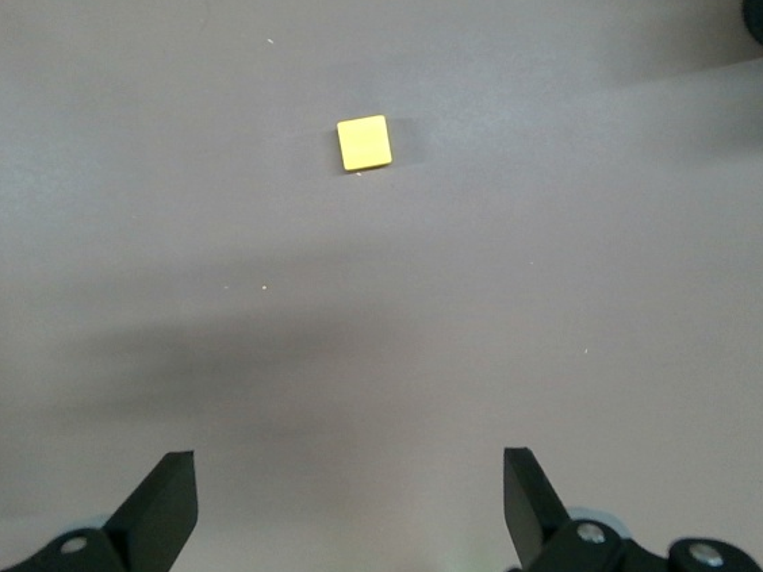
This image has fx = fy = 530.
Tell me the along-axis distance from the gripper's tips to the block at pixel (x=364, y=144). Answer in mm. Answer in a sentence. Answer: Only counting the approach direction, the block at pixel (x=364, y=144) is forward of the fingertip plane by 398 millimetres.
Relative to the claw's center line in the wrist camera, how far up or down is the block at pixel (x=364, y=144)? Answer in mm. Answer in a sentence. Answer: In the tool frame, the up-or-down offset from the tool line to the block at pixel (x=364, y=144) is 144 millimetres up.
